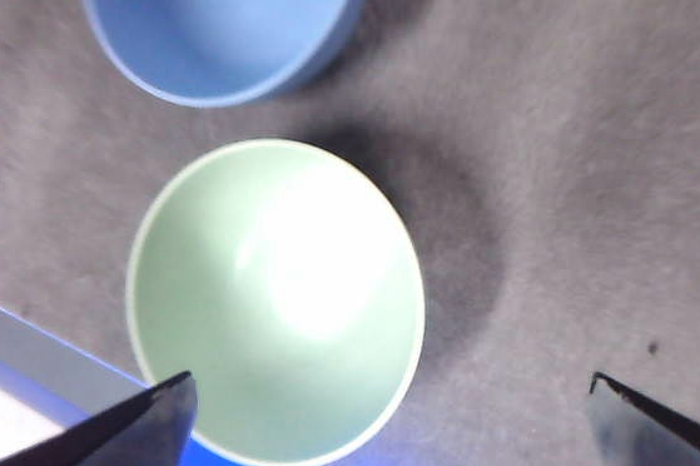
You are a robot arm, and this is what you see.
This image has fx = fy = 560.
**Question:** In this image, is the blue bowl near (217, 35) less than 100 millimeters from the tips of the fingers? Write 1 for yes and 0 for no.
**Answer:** 0

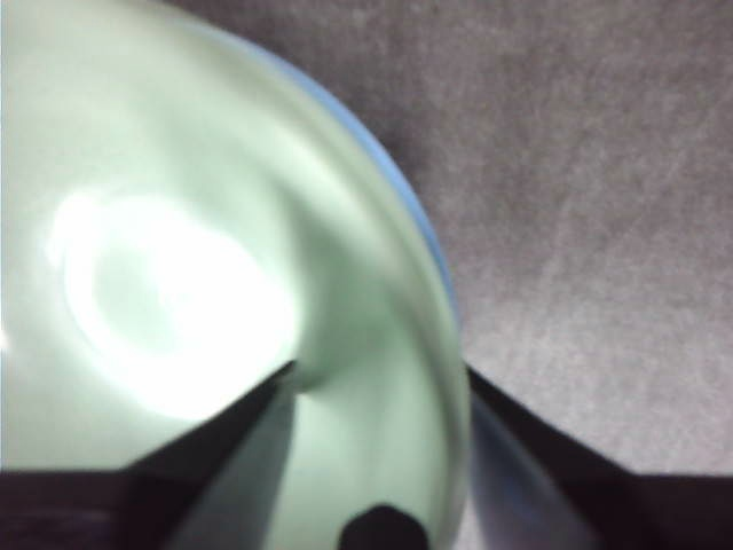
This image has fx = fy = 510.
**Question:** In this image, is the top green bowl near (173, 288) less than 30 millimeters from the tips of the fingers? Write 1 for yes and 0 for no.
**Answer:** 0

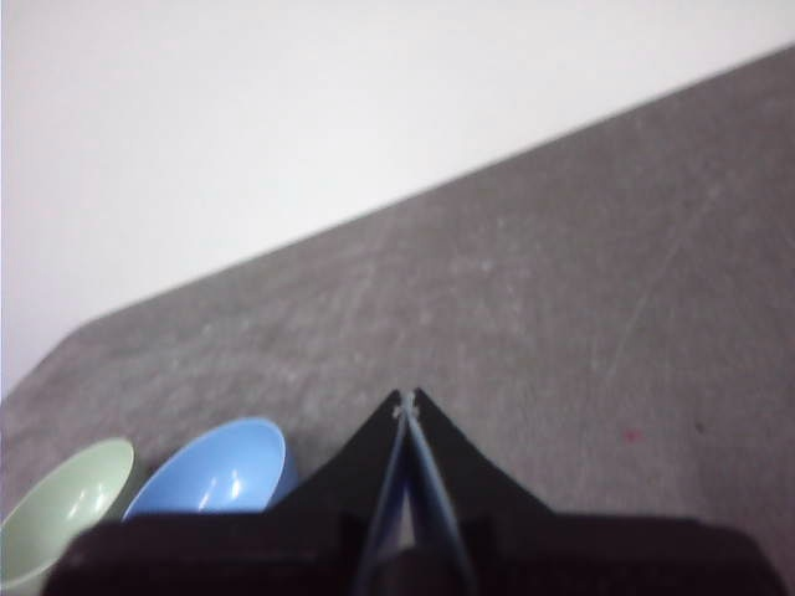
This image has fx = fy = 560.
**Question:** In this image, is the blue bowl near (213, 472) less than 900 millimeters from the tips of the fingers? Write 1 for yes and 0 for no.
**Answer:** 1

